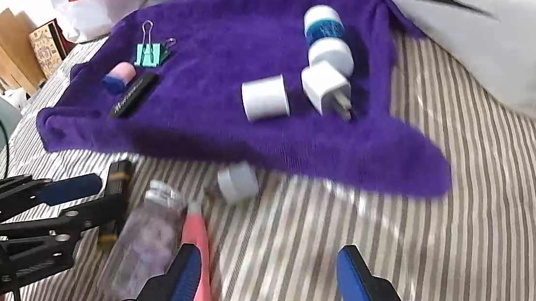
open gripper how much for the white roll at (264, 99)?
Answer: Roughly 1.3 inches.
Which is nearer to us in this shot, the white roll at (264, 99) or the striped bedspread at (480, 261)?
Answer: The nearer one is the striped bedspread.
